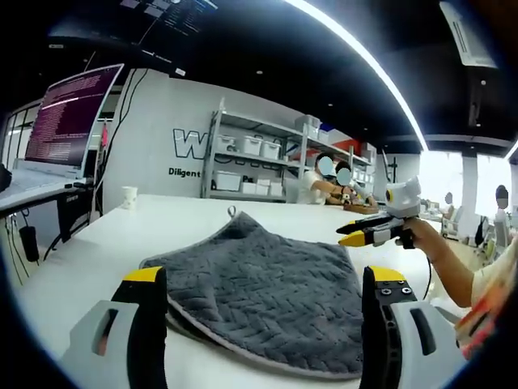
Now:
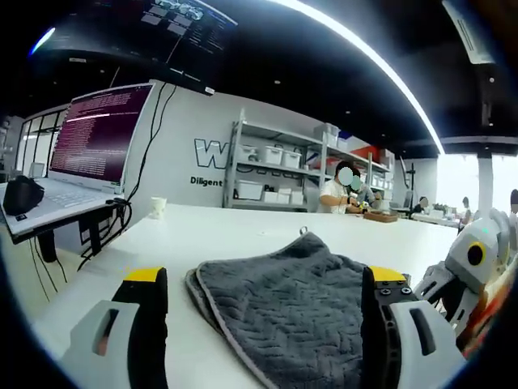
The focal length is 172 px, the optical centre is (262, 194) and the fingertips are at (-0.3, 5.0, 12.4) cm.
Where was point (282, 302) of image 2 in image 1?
[246, 289]
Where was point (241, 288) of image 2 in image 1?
[202, 282]
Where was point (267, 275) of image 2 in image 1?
[219, 264]
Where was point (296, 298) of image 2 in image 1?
[256, 282]
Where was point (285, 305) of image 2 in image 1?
[250, 291]
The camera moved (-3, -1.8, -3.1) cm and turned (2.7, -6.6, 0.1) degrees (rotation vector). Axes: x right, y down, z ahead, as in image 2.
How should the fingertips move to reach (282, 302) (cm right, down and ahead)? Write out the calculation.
Match in image 1: (246, 289)
Lens distortion: too large to triangulate
Estimated depth: about 21.6 cm
Right of the camera: about 3.1 cm
Down from the camera: about 16.0 cm
From the fingertips = (right, down, depth) - fingertips = (3.1, 16.0, 21.6) - (-0.3, 5.0, 12.4) = (3.4, 11.0, 9.2) cm
Between the fingers? no
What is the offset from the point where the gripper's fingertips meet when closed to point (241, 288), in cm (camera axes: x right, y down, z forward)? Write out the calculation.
Match in image 1: (202, 282)
Lens distortion: too large to triangulate
Estimated depth: about 24.1 cm
Right of the camera: about -3.3 cm
Down from the camera: about 14.8 cm
From the fingertips = (right, down, depth) - fingertips = (-3.3, 14.8, 24.1) - (-0.3, 5.0, 12.4) = (-3.0, 9.8, 11.7) cm
Between the fingers? no
